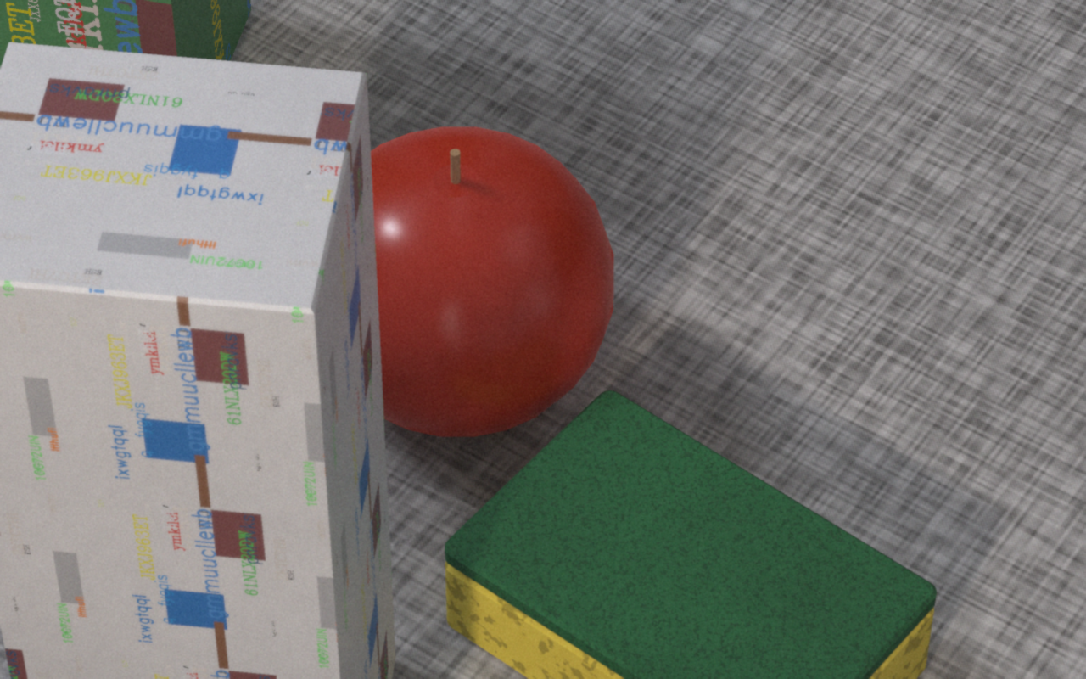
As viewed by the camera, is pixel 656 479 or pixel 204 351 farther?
pixel 656 479

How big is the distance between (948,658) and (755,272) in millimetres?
138

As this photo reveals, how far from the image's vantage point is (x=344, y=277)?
27.68 inches

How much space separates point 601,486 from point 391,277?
74 millimetres

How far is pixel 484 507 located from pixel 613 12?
0.218m

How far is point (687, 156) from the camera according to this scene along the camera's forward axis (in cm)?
97.9

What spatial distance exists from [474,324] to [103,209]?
0.625 feet

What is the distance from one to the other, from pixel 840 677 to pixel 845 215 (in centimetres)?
18.5

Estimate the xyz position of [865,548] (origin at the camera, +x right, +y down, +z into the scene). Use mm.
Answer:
(79, 51, 845)

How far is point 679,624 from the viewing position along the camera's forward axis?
83.0cm

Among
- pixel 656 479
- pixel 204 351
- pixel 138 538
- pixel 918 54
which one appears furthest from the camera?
pixel 918 54

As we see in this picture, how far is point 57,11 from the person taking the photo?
3.089ft

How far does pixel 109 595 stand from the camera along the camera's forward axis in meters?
0.743

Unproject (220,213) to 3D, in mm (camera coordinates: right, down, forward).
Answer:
(-64, -25, 682)

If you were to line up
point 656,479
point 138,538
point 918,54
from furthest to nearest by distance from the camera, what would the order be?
point 918,54 → point 656,479 → point 138,538

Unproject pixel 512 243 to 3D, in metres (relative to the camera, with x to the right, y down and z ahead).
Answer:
(-0.008, -0.024, 0.861)

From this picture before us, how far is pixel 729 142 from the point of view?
0.983 metres

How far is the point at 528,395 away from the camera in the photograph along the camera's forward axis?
0.876 m

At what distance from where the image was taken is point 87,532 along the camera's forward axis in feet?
2.384

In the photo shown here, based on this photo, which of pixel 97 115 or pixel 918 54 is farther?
pixel 918 54

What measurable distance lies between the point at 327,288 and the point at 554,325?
19.1 cm

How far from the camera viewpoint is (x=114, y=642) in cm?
75.5

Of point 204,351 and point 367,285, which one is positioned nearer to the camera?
point 204,351
